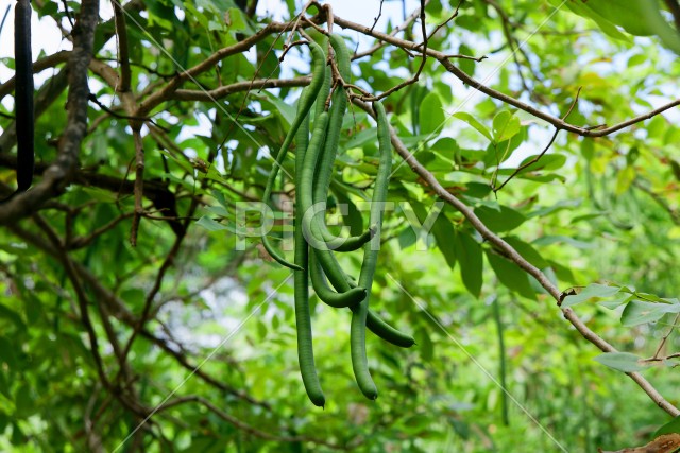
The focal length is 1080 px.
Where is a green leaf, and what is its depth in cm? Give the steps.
Position in the image: (440, 232)
Edge pixels: (419, 203), (455, 266)
Apparent span = √((455 − 419)² + (266 − 203)²) = 73 px
True span ≈ 10.7 cm
Depth = focal length × true span / apparent span = 1080 × 10.7 / 73 = 158.3 cm
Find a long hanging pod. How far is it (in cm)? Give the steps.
Position in the image: (303, 282)
Edge pixels: (303, 91), (316, 403)
Apparent span = √((316 − 303)² + (403 − 91)²) = 312 px
True span ≈ 32.0 cm
Depth = focal length × true span / apparent span = 1080 × 32.0 / 312 = 110.8 cm
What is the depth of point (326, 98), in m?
1.18
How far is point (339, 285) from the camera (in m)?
1.08
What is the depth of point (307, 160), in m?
1.14
